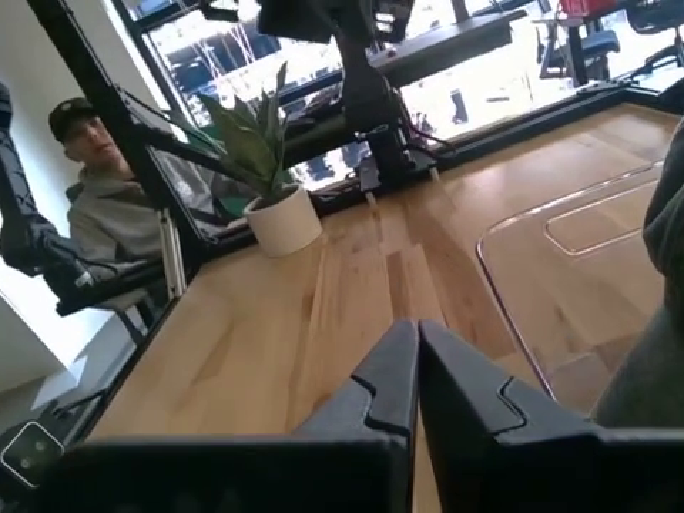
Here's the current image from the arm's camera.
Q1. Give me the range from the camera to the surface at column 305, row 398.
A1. Estimated at 37.1 cm.

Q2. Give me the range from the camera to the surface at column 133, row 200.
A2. Estimated at 178.8 cm.

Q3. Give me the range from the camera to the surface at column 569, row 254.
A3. Estimated at 38.8 cm.

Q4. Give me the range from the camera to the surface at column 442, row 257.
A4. Estimated at 47.7 cm.

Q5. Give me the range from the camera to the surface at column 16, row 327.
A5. Estimated at 281.0 cm.

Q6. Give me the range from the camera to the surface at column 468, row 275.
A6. Estimated at 42.5 cm.

